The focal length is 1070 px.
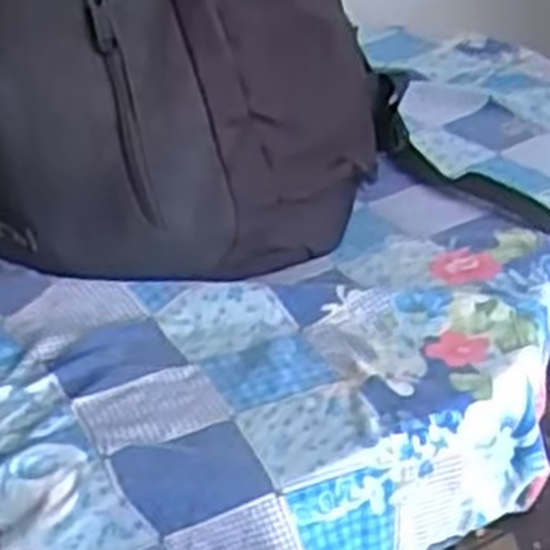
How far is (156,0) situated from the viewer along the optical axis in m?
0.713

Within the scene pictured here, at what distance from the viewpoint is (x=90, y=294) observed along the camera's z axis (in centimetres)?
77.4

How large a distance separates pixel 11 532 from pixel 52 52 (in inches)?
11.85

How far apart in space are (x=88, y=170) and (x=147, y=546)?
0.263m

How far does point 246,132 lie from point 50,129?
127 mm

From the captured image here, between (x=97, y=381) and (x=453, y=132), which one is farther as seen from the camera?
(x=453, y=132)

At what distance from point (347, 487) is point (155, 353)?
179 mm

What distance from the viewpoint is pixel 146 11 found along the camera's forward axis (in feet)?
2.343

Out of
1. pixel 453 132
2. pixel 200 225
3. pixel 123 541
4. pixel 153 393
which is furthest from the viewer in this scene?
pixel 453 132

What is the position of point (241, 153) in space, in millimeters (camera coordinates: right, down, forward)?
(-22, -83, 749)

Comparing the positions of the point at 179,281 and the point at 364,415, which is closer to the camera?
the point at 364,415

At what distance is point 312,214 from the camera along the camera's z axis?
0.784 metres

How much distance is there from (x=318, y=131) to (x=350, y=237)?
0.097 metres

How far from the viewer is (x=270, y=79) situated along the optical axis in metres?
0.739

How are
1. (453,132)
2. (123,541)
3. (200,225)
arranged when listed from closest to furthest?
(123,541) → (200,225) → (453,132)

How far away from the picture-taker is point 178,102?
0.726 metres

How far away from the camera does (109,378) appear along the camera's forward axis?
69.4 centimetres

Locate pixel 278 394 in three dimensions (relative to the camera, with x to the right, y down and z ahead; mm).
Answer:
(2, 73, 652)

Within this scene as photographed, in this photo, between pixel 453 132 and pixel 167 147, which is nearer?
pixel 167 147

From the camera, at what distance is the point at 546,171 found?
0.882 meters

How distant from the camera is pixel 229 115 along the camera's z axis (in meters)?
0.734

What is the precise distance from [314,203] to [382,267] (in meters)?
0.068

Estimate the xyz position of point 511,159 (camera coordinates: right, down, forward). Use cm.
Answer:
(20.6, -10.1, 91.6)
